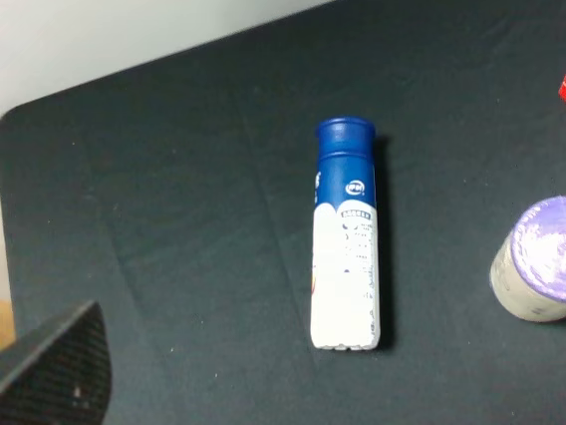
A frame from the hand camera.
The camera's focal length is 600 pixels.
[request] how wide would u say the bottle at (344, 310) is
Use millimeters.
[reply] Approximately 48 mm
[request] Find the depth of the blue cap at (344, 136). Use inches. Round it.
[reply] Approximately 19 in
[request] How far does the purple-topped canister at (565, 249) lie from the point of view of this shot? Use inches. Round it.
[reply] Approximately 14 in
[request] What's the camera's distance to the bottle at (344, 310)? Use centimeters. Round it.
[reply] Approximately 43 cm
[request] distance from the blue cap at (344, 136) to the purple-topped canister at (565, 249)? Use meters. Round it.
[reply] Approximately 0.19 m
